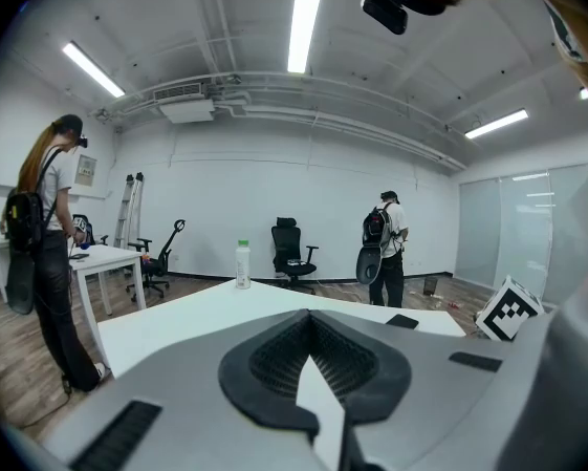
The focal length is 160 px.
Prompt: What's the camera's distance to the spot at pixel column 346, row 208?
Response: 2.75 meters.

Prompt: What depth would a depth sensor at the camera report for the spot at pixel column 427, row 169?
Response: 2.84 meters.

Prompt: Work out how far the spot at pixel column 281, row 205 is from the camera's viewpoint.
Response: 2.66 meters.

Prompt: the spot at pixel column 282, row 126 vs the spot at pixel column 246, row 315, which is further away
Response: The spot at pixel column 282, row 126.

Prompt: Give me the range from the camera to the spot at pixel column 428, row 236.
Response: 2.91 meters.

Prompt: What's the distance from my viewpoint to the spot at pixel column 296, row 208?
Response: 2.68 meters.

